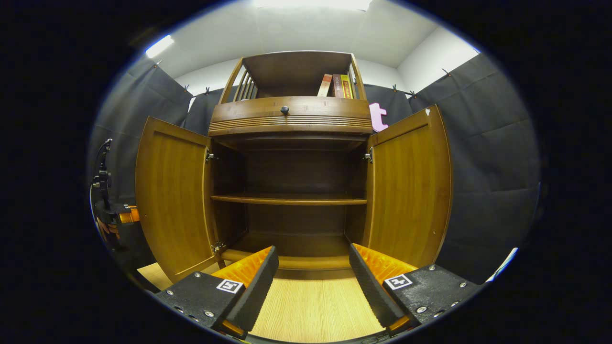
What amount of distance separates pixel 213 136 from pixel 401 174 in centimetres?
59.1

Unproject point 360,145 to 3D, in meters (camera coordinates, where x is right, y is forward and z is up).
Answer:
(0.202, 0.543, 0.130)

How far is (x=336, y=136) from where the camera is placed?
46.7cm

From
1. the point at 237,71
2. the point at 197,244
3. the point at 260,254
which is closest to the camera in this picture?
the point at 260,254

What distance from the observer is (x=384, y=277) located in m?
0.074

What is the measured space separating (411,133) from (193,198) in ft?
2.032

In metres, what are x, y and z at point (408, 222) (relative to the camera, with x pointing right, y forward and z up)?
(0.215, 0.261, -0.114)

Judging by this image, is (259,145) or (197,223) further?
(259,145)

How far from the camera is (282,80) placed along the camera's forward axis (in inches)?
31.42

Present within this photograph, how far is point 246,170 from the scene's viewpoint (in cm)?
82.6

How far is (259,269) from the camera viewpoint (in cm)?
9.7

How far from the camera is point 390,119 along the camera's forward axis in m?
0.968

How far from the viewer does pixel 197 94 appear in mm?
1026

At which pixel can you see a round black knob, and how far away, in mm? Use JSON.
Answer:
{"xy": [285, 110], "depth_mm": 435}

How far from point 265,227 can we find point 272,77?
1.045 meters

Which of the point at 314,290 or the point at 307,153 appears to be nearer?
the point at 314,290

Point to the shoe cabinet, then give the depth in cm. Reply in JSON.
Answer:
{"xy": [291, 157], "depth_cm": 83.8}

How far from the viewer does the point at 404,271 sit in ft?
0.240

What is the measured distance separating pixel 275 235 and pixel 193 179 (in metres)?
0.571
